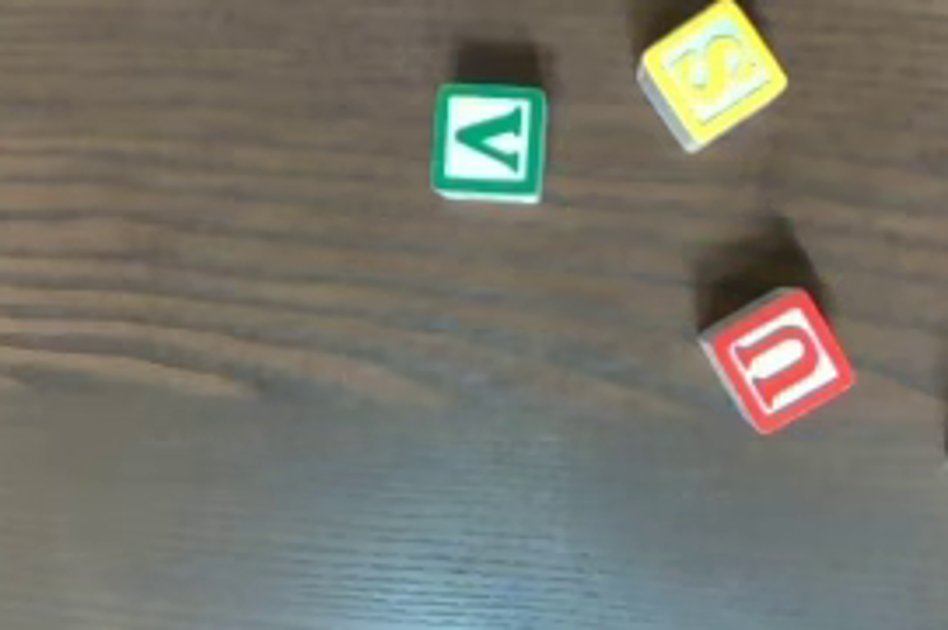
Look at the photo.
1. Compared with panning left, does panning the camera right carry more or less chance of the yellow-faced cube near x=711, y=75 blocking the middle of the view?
More
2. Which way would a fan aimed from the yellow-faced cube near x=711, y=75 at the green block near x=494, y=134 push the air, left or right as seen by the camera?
Left
